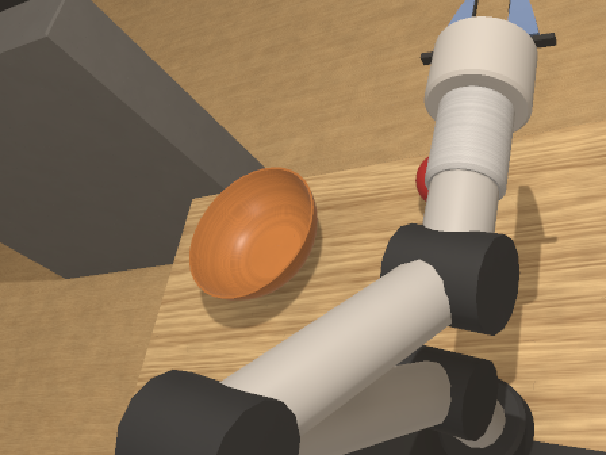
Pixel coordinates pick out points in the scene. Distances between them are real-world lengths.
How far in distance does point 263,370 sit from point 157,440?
0.063 metres

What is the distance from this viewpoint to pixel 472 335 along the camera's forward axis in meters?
0.730

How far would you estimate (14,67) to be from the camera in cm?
144.0

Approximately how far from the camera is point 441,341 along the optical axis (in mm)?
746

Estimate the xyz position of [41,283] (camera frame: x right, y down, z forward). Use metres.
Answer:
(-0.857, 0.182, 2.464)

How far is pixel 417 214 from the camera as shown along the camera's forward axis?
846mm

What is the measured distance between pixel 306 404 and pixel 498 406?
0.301 metres

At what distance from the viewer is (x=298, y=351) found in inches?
15.74

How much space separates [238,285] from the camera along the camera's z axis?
92.7cm

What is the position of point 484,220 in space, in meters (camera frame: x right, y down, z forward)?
(0.122, -0.005, 0.465)

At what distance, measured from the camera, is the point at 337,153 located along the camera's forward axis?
2016 millimetres

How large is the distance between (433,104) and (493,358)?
0.294 m

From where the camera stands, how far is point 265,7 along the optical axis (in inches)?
102.62

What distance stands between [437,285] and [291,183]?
0.513 m

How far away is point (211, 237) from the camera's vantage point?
37.87 inches

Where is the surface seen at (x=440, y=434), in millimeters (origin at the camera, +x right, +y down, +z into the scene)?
(128, 192, 663)

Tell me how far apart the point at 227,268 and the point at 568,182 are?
447mm
